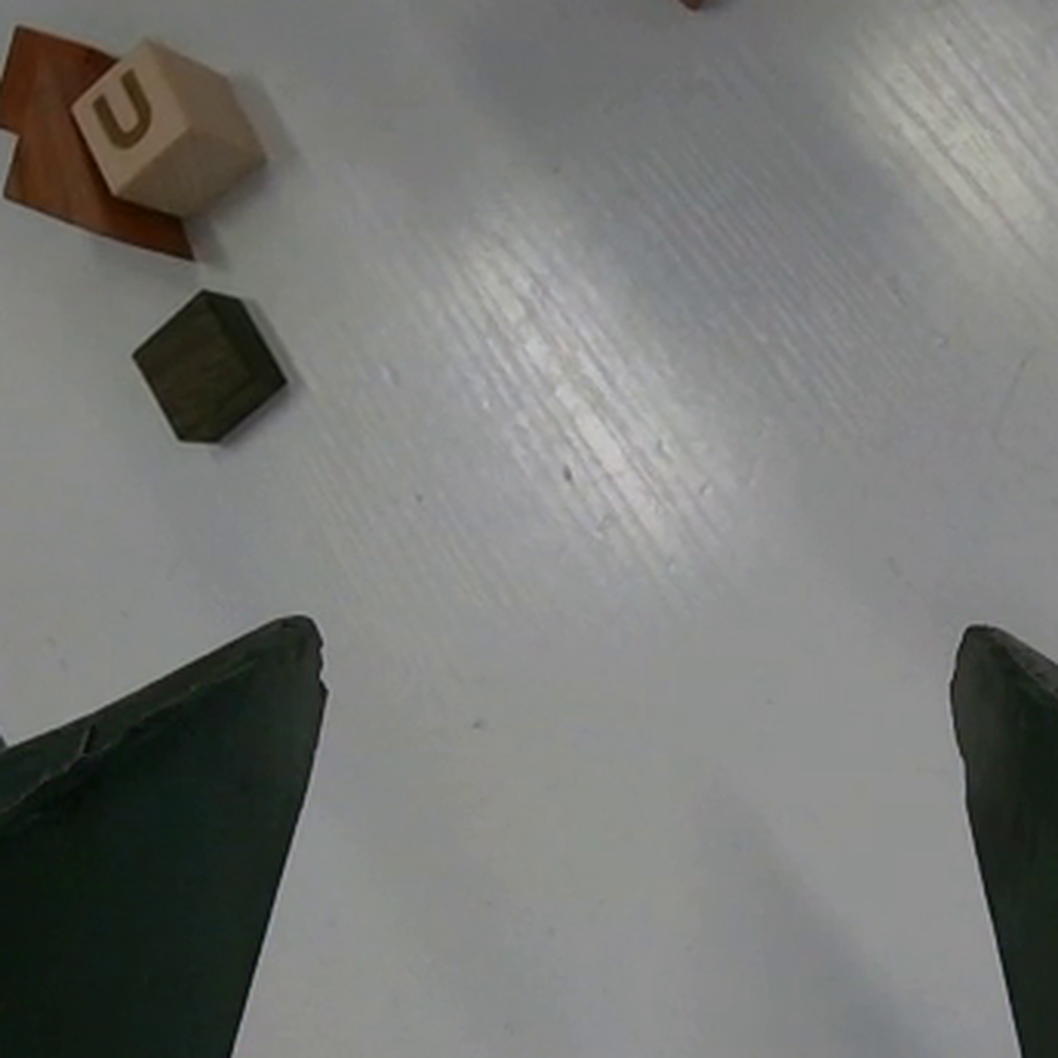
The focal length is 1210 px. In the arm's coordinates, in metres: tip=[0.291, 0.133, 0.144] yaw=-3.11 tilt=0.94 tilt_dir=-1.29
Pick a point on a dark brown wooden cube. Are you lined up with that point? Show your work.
Dark brown wooden cube: at (210, 370)
Going straight down, the gripper lands at: (849, 593)
Error right in the image ≈ -0.166 m
Error up in the image ≈ 0.056 m
Image right, in the arm's axes = (cos(yaw), sin(yaw)) = (cos(-3.11), sin(-3.11)) = (-1.000, -0.032)
Image up, in the arm's axes = (-sin(yaw), cos(yaw)) = (0.032, -1.000)
Move = error right × image right + error up × image up = -0.166 × (-1.000, -0.032) + 0.056 × (0.032, -1.000) = (0.168, -0.051) m
New position = tip + move = (0.291, 0.133) + (0.168, -0.051) = (0.459, 0.082) m
Length of the move = √(0.168² + (-0.051)²) = 0.176 m
Lined up (within 0.02 m)? 0.176 ≥ 0.02, so no
